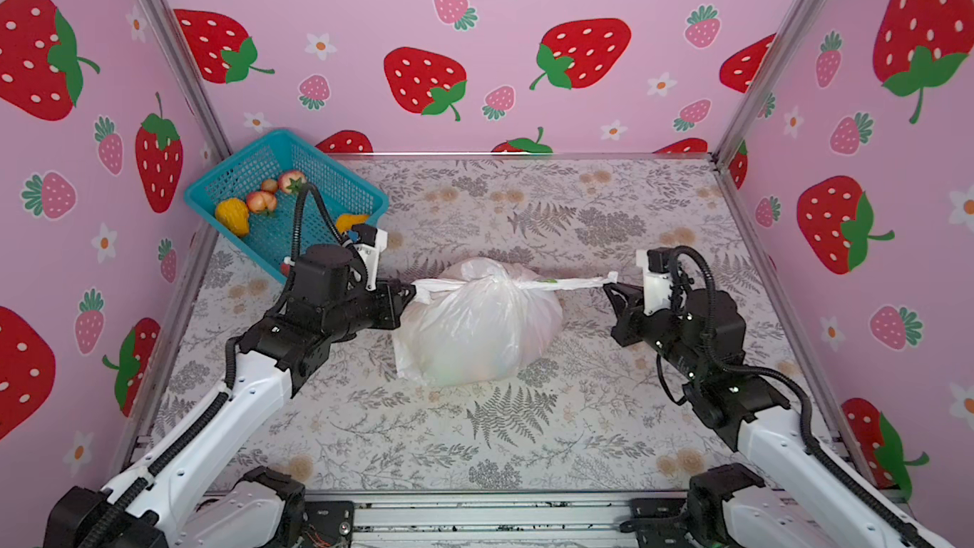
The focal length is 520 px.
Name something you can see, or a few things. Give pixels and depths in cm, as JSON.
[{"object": "red fake apple", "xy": [267, 203], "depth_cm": 109.7}, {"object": "yellow fake lemon", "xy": [234, 212], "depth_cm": 106.7}]
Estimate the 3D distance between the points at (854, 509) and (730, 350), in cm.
18.5
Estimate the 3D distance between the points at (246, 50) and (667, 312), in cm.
91.4
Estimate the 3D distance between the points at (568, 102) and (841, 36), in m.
0.494
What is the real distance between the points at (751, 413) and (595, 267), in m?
0.487
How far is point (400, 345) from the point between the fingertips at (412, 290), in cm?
10.7
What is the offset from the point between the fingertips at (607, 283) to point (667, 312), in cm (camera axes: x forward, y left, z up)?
-10.6, -5.0, -2.5
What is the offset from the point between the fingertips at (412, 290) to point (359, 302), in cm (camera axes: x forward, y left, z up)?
-11.5, 6.2, 0.1
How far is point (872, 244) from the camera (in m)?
0.841
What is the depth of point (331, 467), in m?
0.814
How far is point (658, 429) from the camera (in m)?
0.850
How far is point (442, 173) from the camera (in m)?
1.219
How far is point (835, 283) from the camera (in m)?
0.915
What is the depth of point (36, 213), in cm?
69.9
